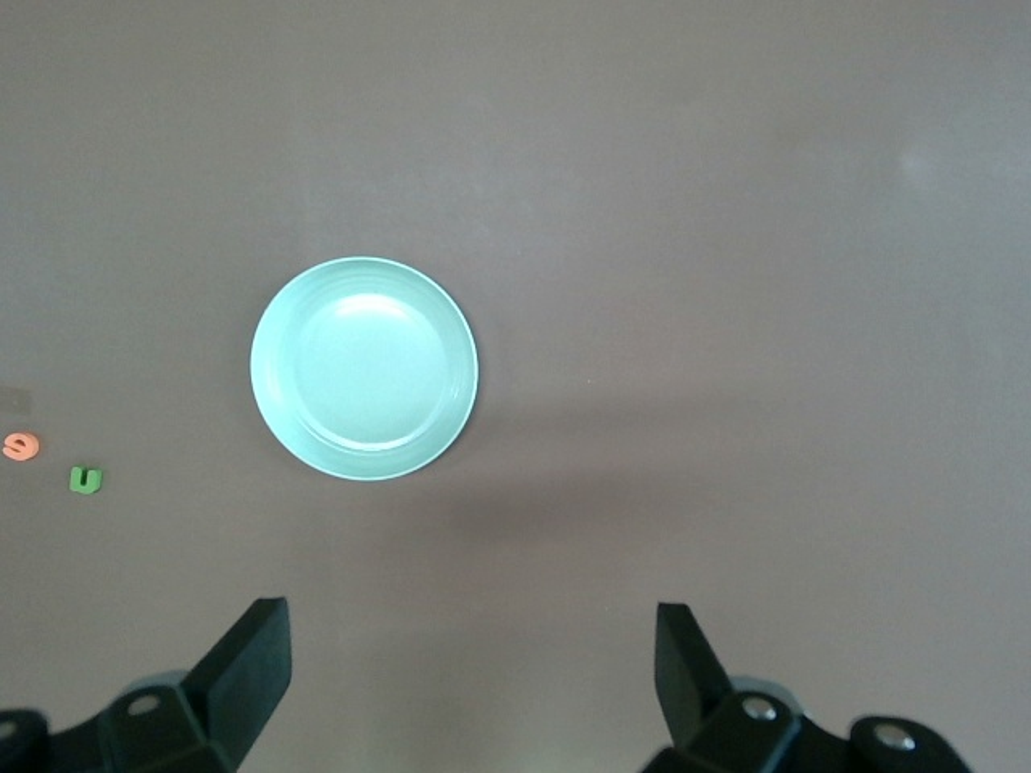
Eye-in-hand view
Judging by the image, how wide do you think the blue plate is in inches? Leave out the unit. -> 7.8
Need depth of the blue plate from the camera. Give it in inches. Leave out the unit. -> 22.2
